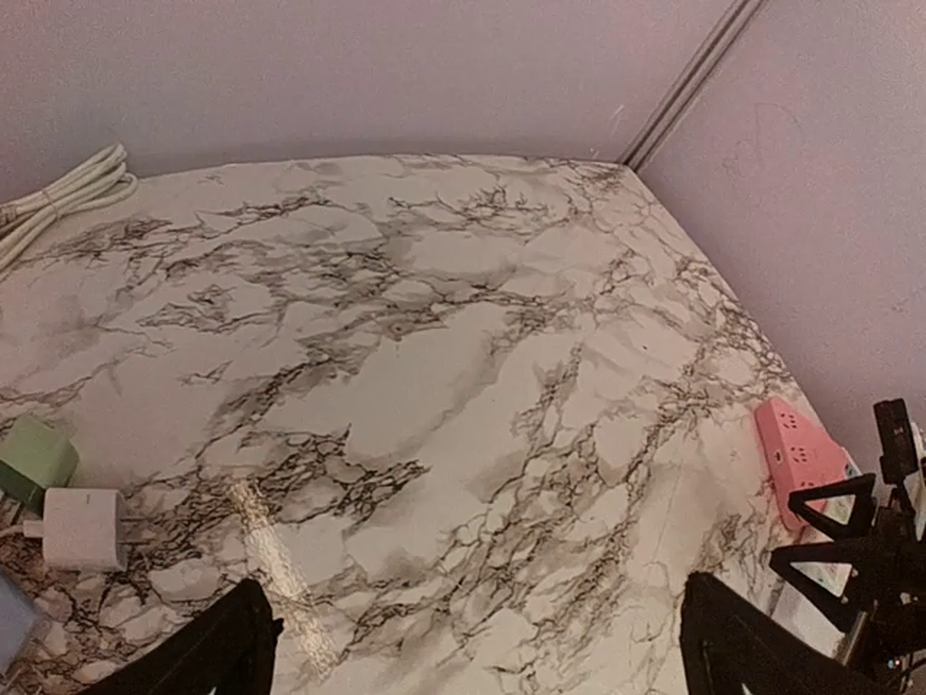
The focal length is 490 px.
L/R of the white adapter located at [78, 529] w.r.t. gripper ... left
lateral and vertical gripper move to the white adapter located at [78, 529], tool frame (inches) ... 7.8 left, then 2.6 down
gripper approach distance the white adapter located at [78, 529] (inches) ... 2.5
